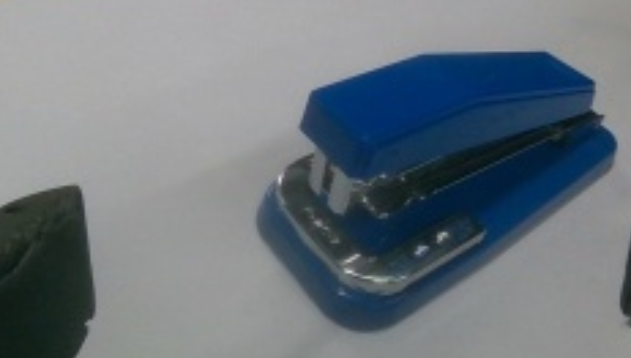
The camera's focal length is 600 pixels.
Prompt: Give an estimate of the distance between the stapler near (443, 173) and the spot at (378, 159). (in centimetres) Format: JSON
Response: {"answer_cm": 4.1}

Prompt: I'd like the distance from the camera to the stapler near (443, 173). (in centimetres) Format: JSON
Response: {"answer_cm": 17.6}

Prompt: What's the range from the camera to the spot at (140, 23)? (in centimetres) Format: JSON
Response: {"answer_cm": 26.1}

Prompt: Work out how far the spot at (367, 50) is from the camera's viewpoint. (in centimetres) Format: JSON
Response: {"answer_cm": 26.5}

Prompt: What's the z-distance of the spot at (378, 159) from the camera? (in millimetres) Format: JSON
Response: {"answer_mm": 142}

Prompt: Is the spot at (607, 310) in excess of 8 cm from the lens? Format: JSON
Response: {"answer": true}

